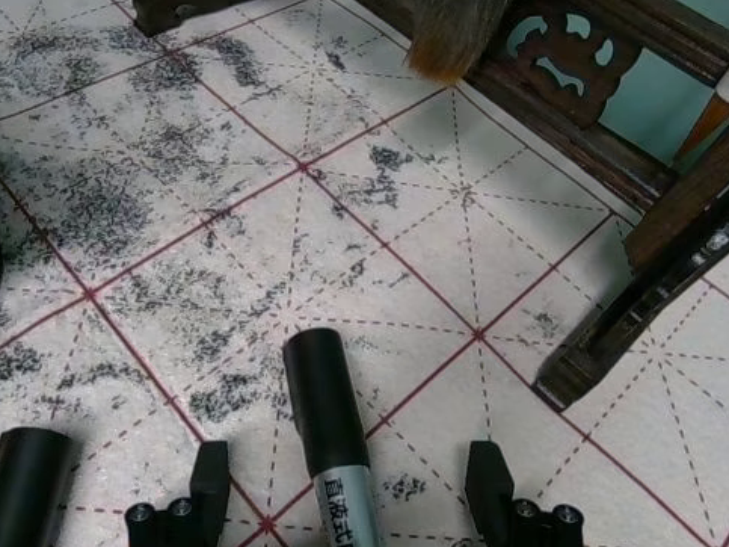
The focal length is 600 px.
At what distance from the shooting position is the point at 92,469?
0.174 meters

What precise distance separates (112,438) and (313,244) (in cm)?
10.2

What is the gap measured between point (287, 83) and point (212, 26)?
0.058 m

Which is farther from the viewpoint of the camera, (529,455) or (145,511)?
(529,455)

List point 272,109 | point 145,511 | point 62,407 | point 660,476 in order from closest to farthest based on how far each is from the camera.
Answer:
point 145,511 → point 62,407 → point 660,476 → point 272,109

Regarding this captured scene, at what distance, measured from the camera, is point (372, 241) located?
240mm

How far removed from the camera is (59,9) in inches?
11.41

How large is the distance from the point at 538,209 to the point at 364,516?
0.521 ft

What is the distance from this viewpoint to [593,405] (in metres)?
0.217

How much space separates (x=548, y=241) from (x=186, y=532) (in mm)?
186

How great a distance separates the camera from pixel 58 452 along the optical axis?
0.161 metres

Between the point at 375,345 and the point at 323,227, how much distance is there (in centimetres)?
5.5

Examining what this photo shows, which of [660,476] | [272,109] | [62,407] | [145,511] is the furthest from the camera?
[272,109]

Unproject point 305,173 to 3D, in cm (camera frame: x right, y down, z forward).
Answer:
(-2.6, -4.3, 25.5)

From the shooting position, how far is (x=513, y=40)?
0.215 metres

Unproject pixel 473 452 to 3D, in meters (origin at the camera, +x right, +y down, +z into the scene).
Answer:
(0.030, 0.049, 0.164)

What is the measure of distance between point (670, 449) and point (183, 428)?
168 millimetres

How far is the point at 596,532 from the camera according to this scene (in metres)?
0.193

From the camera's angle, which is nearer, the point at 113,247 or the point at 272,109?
the point at 113,247

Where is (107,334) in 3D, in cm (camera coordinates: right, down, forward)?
(-8.9, 2.1, 19.9)

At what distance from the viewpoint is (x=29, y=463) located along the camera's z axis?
0.511 feet

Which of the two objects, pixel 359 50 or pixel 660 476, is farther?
pixel 359 50

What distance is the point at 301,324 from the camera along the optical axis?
0.214 metres
